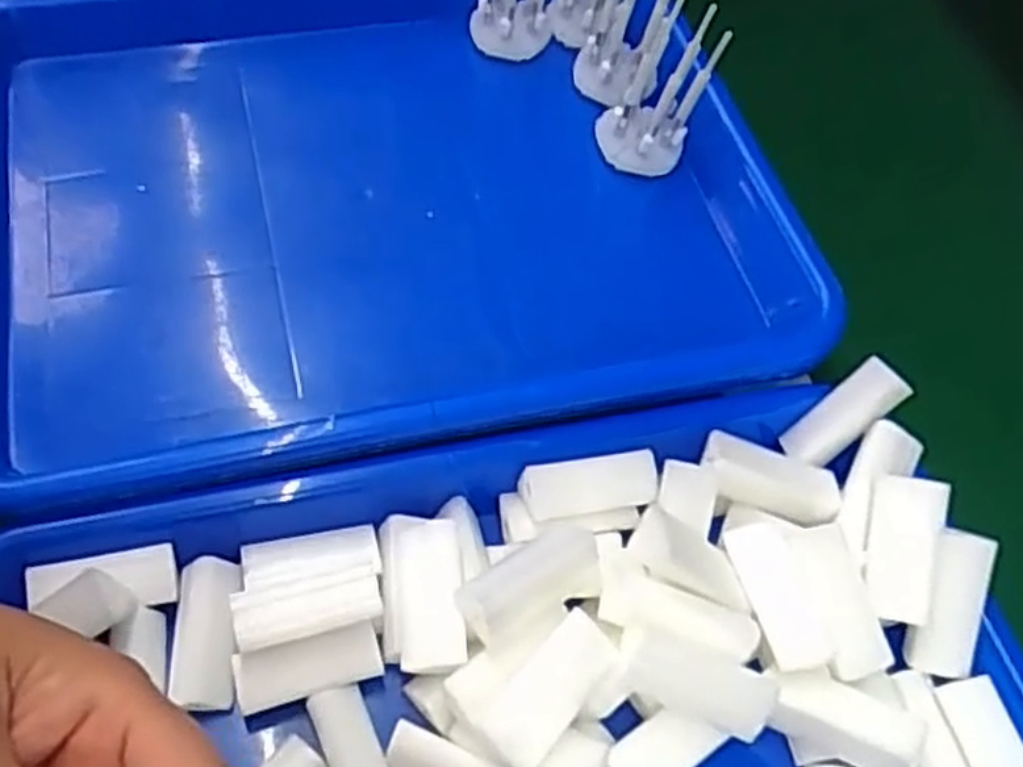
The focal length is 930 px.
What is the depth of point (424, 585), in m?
0.292
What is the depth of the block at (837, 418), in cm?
33.1
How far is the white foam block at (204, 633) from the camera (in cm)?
30.2
